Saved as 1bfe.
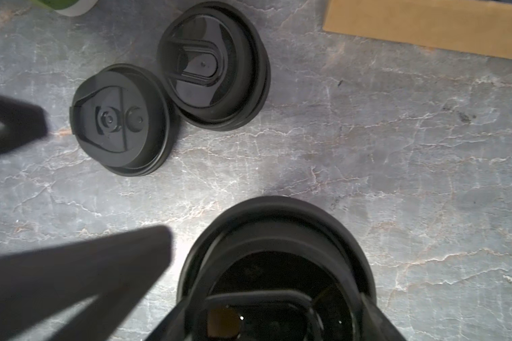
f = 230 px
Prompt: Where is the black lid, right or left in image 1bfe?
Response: Left

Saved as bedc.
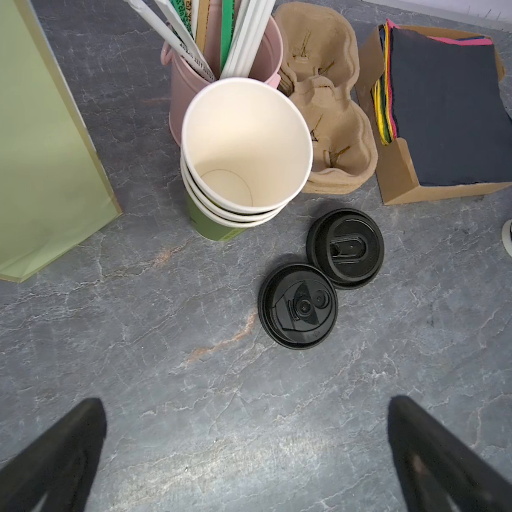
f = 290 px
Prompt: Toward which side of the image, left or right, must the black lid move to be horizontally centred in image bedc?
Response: Left

